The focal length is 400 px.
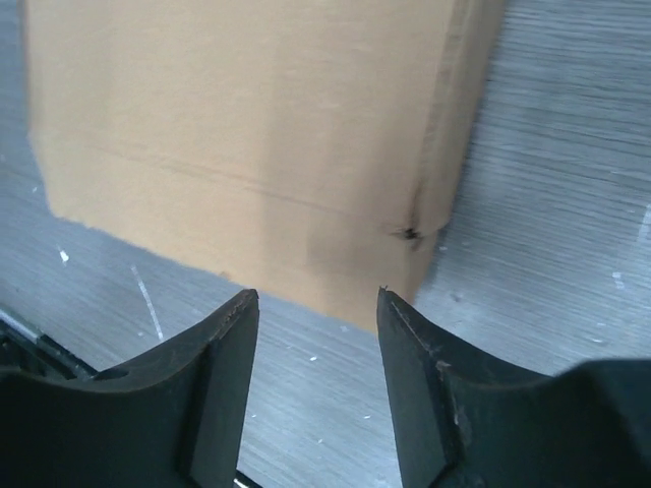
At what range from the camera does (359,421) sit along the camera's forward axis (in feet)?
0.829

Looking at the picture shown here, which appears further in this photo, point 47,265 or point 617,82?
point 47,265

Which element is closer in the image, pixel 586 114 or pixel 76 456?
pixel 76 456

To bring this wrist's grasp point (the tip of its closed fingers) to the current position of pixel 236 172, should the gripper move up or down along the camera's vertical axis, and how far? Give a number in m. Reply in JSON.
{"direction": "up", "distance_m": 0.054}

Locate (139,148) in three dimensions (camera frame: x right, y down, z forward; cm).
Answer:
(-9.6, -5.3, 21.2)

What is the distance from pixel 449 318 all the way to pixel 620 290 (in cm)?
7.8

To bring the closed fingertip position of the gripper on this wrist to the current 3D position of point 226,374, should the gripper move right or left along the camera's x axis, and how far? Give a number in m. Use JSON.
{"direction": "left", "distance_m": 0.021}

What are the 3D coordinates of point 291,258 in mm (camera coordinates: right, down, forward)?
(-13, 5, 181)

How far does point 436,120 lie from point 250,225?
0.309ft

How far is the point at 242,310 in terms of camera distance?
4.73 inches

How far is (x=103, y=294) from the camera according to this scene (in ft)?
1.157

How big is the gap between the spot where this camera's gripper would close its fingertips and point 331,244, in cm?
2.9

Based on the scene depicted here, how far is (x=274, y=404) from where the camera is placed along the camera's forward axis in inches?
11.14

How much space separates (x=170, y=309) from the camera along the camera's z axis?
31.6 cm

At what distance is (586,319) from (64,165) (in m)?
0.302

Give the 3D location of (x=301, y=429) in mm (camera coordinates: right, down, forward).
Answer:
(-13, 125, 276)

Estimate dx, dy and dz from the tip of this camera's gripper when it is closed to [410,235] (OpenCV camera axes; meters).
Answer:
(0.037, -0.023, 0.005)

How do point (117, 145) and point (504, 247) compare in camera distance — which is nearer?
point (504, 247)

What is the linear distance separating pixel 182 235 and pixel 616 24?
0.217 meters

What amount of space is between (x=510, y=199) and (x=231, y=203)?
0.134 m

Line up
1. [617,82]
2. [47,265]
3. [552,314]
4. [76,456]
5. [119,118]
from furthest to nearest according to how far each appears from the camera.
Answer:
[47,265] → [119,118] → [552,314] → [617,82] → [76,456]

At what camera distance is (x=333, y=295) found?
0.175 meters

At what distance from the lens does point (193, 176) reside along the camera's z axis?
0.199 metres

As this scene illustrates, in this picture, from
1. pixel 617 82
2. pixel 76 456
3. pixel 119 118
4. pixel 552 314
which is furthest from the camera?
pixel 119 118

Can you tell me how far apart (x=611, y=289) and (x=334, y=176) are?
0.444 feet

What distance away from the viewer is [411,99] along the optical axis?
14.5 centimetres

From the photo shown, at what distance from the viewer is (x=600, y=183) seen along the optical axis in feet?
0.569
